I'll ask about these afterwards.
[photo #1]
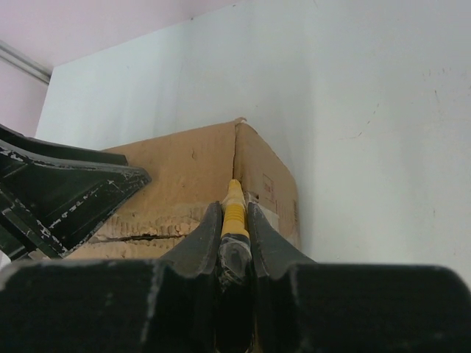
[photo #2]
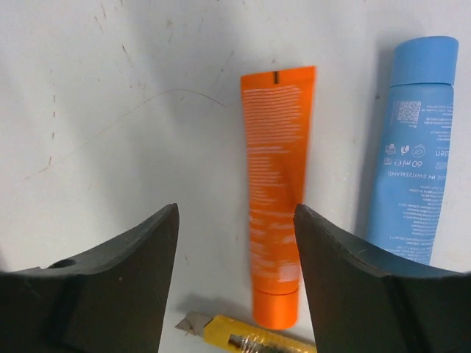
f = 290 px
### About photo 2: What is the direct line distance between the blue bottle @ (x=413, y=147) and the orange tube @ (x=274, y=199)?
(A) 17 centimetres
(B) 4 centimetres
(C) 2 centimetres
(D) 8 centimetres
(D) 8 centimetres

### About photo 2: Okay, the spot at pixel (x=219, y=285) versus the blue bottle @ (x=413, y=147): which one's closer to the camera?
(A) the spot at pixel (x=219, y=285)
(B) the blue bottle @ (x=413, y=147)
(B) the blue bottle @ (x=413, y=147)

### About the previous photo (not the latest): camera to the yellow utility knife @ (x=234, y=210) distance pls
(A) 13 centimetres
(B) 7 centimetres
(A) 13 centimetres

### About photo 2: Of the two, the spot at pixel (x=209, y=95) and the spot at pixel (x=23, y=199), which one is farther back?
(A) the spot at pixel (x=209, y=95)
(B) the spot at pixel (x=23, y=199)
(B) the spot at pixel (x=23, y=199)

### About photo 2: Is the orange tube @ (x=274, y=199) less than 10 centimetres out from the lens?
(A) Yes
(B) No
(B) No

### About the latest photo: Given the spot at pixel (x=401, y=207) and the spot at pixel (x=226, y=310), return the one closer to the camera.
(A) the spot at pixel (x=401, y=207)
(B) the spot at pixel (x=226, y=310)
(A) the spot at pixel (x=401, y=207)

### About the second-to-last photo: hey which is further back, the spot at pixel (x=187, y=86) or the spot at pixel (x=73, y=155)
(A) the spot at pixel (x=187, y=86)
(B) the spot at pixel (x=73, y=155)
(A) the spot at pixel (x=187, y=86)

